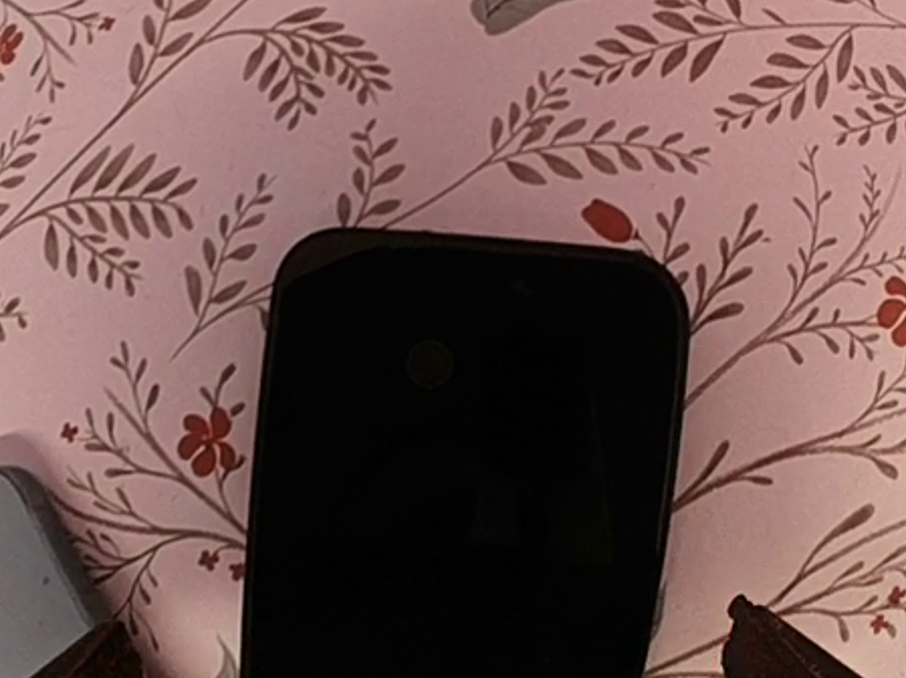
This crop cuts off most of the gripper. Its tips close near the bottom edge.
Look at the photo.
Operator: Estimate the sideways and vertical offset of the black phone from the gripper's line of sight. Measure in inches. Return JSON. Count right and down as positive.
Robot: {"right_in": 0.2, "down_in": -0.5}
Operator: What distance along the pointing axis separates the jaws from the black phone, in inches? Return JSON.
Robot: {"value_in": 1.0}
